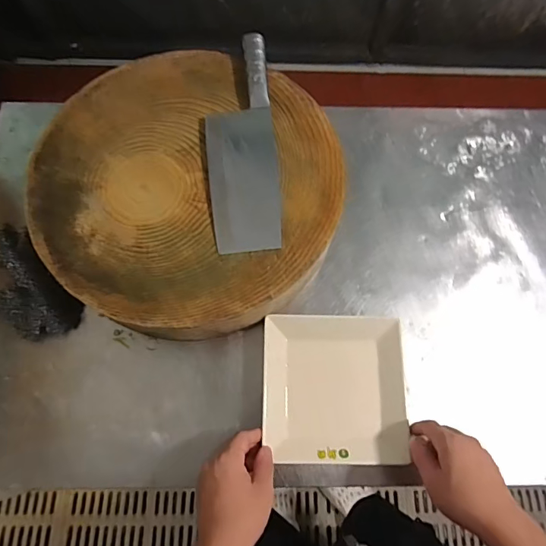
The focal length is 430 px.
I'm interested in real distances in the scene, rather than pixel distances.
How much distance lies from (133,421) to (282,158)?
0.420 m

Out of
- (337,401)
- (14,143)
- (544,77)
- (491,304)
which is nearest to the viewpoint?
(337,401)

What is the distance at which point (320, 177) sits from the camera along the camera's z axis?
580 mm

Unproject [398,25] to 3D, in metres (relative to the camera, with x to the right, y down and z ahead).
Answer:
(0.499, -0.986, 1.691)

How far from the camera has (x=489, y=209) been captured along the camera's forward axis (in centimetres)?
69.2

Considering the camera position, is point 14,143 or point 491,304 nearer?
point 491,304

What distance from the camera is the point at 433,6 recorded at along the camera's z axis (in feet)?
5.284

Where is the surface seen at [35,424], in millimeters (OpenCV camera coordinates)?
(-332, 212, 605)

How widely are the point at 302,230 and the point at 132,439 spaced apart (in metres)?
0.367

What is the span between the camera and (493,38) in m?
1.751

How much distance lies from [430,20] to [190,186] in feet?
5.160

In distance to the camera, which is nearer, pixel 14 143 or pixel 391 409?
pixel 391 409

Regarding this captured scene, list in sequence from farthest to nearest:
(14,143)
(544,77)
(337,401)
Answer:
(544,77) → (14,143) → (337,401)

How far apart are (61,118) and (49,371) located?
35.9 cm

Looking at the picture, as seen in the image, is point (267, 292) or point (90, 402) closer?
point (267, 292)

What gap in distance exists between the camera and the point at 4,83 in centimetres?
175.5

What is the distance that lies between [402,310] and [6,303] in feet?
1.844

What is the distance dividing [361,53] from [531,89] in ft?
2.664

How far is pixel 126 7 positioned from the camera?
160.8 centimetres

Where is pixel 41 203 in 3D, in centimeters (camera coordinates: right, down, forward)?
(-30.3, -9.2, 56.3)

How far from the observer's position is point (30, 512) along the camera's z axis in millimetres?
1309

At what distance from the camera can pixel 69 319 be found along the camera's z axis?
0.622 meters

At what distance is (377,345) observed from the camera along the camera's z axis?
23.38 inches
